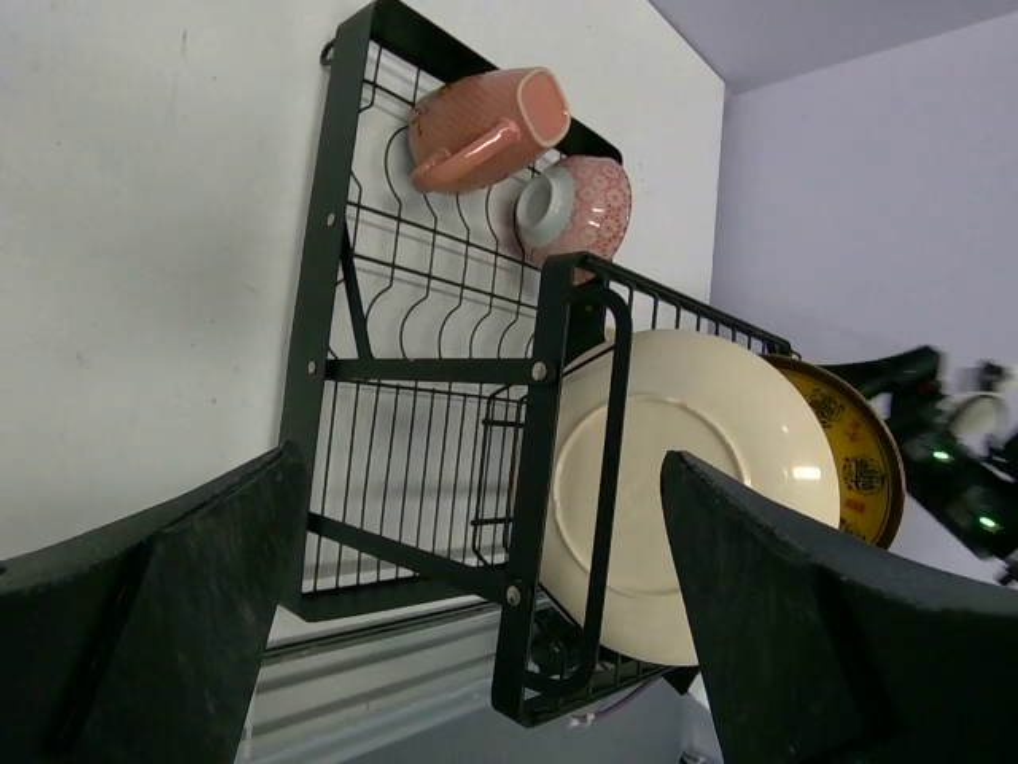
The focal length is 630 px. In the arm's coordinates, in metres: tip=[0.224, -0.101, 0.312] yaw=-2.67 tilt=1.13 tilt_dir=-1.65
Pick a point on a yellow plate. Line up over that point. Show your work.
Yellow plate: at (867, 457)
Spot straight below the gripper: (107, 411)
Error right in the picture ~ 0.277 m
Error up in the picture ~ -0.020 m
Picture right, in the arm's axes = (cos(yaw), sin(yaw)) = (cos(-2.67), sin(-2.67)) = (-0.891, -0.454)
Picture up, in the arm's axes = (-sin(yaw), cos(yaw)) = (0.454, -0.891)
Move = error right * picture right + error up * picture up = 0.277 * (-0.891, -0.454) + (-0.020) * (0.454, -0.891) = (-0.256, -0.108) m
Target = tip + move = (0.224, -0.101) + (-0.256, -0.108) = (-0.032, -0.209) m
Distance to move = sqrt((-0.256)**2 + (-0.108)**2) = 0.278 m
Lined up already (within 0.02 m)? 0.278 >= 0.02, so no
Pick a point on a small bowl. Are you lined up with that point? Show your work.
Small bowl: at (575, 207)
Spot straight below the gripper: (107, 411)
Error right in the picture ~ 0.306 m
Error up in the picture ~ 0.163 m
Picture right, in the arm's axes = (cos(yaw), sin(yaw)) = (cos(-2.67), sin(-2.67)) = (-0.891, -0.454)
Picture up, in the arm's axes = (-sin(yaw), cos(yaw)) = (0.454, -0.891)
Move = error right * picture right + error up * picture up = 0.306 * (-0.891, -0.454) + 0.163 * (0.454, -0.891) = (-0.199, -0.284) m
Target = tip + move = (0.224, -0.101) + (-0.199, -0.284) = (0.025, -0.385) m
Distance to move = sqrt((-0.199)**2 + (-0.284)**2) = 0.347 m
Lined up (within 0.02 m)? 0.347 >= 0.02, so no
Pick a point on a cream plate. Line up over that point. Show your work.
Cream plate: at (708, 398)
Spot straight below the gripper: (107, 411)
Error right in the picture ~ 0.145 m
Error up in the picture ~ 0.013 m
Picture right, in the arm's axes = (cos(yaw), sin(yaw)) = (cos(-2.67), sin(-2.67)) = (-0.891, -0.454)
Picture up, in the arm's axes = (-sin(yaw), cos(yaw)) = (0.454, -0.891)
Move = error right * picture right + error up * picture up = 0.145 * (-0.891, -0.454) + 0.013 * (0.454, -0.891) = (-0.123, -0.077) m
Target = tip + move = (0.224, -0.101) + (-0.123, -0.077) = (0.101, -0.178) m
Distance to move = sqrt((-0.123)**2 + (-0.077)**2) = 0.145 m
Lined up already (within 0.02 m)? 0.145 >= 0.02, so no
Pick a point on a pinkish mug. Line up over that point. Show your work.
Pinkish mug: at (489, 123)
Spot straight below the gripper: (107, 411)
Error right in the picture ~ 0.195 m
Error up in the picture ~ 0.195 m
Picture right, in the arm's axes = (cos(yaw), sin(yaw)) = (cos(-2.67), sin(-2.67)) = (-0.891, -0.454)
Picture up, in the arm's axes = (-sin(yaw), cos(yaw)) = (0.454, -0.891)
Move = error right * picture right + error up * picture up = 0.195 * (-0.891, -0.454) + 0.195 * (0.454, -0.891) = (-0.085, -0.262) m
Target = tip + move = (0.224, -0.101) + (-0.085, -0.262) = (0.139, -0.363) m
Distance to move = sqrt((-0.085)**2 + (-0.262)**2) = 0.275 m
Lined up already (within 0.02 m)? 0.275 >= 0.02, so no
